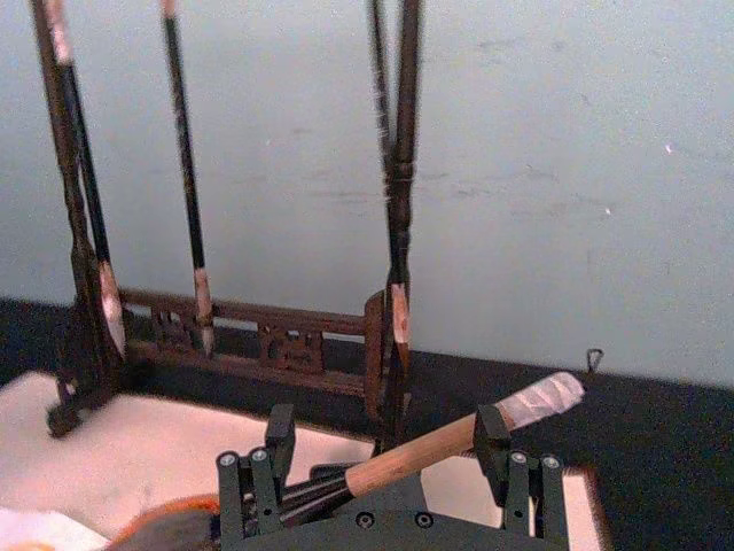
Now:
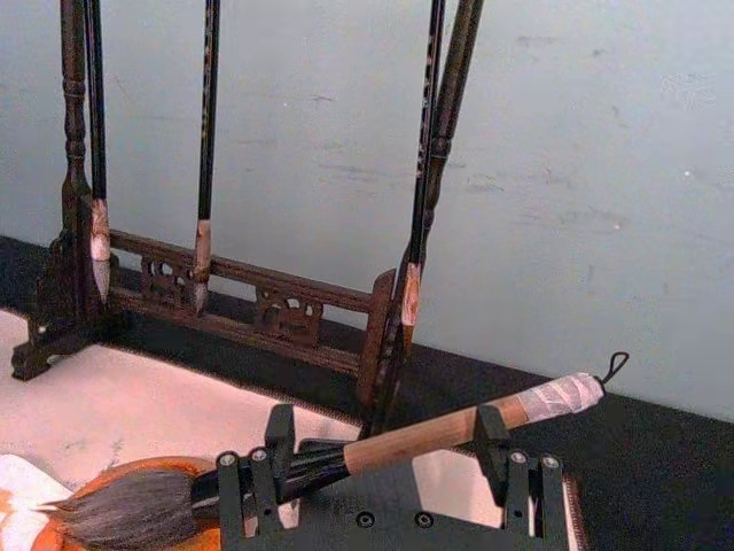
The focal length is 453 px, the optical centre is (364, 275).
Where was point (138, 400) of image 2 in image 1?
[164, 444]
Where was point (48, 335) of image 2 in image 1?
[76, 393]
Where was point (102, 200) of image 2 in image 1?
[107, 262]
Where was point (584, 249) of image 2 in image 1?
[578, 238]
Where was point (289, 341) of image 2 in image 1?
[296, 371]
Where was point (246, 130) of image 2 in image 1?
[235, 171]
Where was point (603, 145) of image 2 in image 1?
[580, 134]
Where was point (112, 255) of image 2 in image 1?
[125, 310]
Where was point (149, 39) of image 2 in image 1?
[135, 101]
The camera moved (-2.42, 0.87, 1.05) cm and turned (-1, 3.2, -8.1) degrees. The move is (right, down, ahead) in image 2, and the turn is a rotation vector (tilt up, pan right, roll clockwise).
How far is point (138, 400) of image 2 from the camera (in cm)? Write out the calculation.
Match in image 1: (164, 444)
Lens distortion: small
Without the rotation = (164, 444) rotated by (1, -3.2, 8.1) degrees = (112, 407)
Shift in x = 112 − 138 = -26 px
Pixels from centre = 112 − 364 = -252 px
Depth = (focal length × move right − pixels from centre × move ahead) ÷ shift = (453 × (-2.42) − (-252) × 1.05) ÷ (-26) = (-1096.26 − (-264.6)) ÷ (-26) = -831.66 ÷ (-26) = 32.0 cm
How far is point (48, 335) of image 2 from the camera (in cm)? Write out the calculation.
Match in image 1: (76, 393)
Lens distortion: small
Without the rotation = (76, 393) rotated by (1, -3.2, 8.1) degrees = (26, 344)
Shift in x = 26 − 48 = -22 px
Pixels from centre = 26 − 364 = -338 px
Depth = (focal length × move right − pixels from centre × move ahead) ÷ shift = (453 × (-2.42) − (-338) × 1.05) ÷ (-22) = (-1096.26 − (-354.9)) ÷ (-22) = -741.36 ÷ (-22) = 33.7 cm
